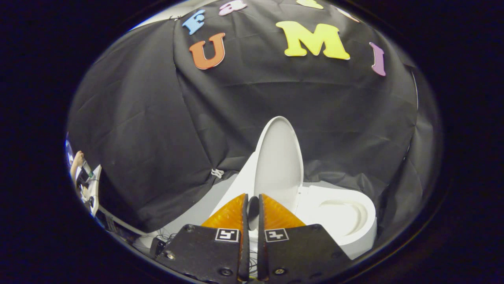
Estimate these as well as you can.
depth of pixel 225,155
Estimated at 47.5 inches.

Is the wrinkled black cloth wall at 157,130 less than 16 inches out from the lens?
No.

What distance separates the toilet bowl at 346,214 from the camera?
It's about 14.8 inches away.

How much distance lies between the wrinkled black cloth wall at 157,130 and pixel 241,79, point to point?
Close to 29.7 inches.

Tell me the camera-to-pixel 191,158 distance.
Roughly 40.0 inches.

